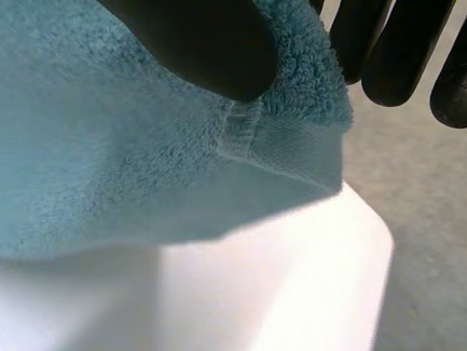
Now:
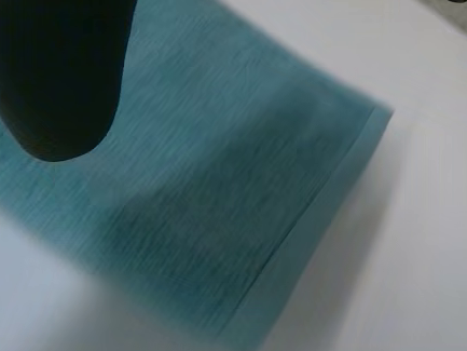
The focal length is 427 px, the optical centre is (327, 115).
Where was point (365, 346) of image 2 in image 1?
out of view
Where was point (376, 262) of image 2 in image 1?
out of view
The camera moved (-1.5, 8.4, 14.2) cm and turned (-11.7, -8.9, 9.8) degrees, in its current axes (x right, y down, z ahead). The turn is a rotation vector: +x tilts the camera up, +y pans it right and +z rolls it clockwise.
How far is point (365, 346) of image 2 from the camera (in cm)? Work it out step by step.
In image 1: out of view, so can't triangulate
Depth by eye ≈ 20.3 cm
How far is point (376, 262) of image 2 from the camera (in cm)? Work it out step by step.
In image 1: out of view, so can't triangulate
Depth by eye ≈ 24.0 cm
